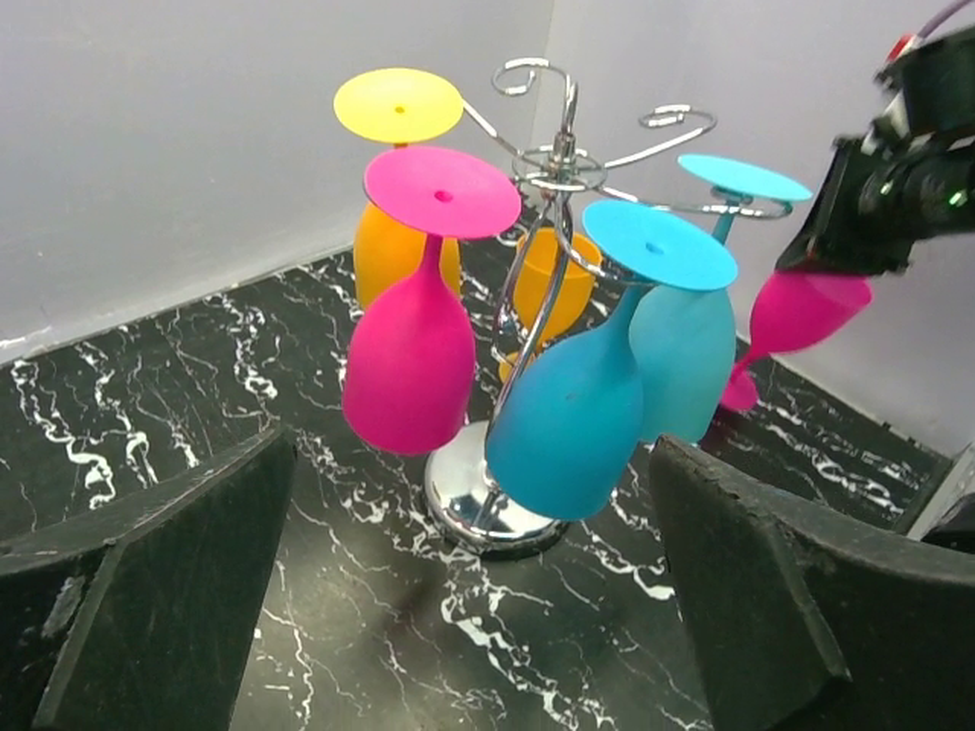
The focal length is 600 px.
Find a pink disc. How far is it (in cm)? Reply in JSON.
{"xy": [442, 191], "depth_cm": 29.0}
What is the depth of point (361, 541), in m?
0.513
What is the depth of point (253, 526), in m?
0.123
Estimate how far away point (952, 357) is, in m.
0.642
